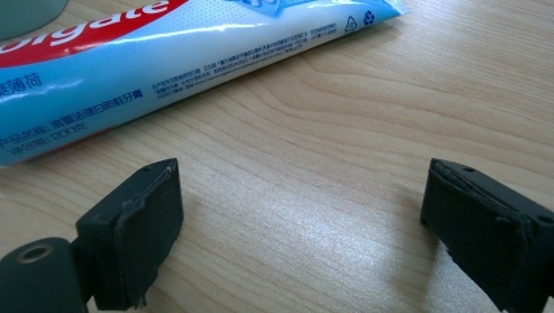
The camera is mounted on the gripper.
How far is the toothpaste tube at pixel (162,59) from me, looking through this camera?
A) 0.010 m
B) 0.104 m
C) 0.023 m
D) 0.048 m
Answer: B
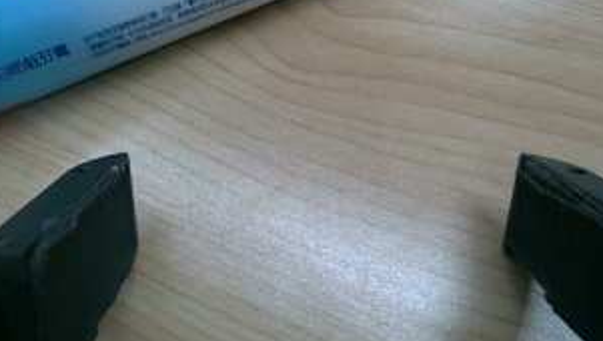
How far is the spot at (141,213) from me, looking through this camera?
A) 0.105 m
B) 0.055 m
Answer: A
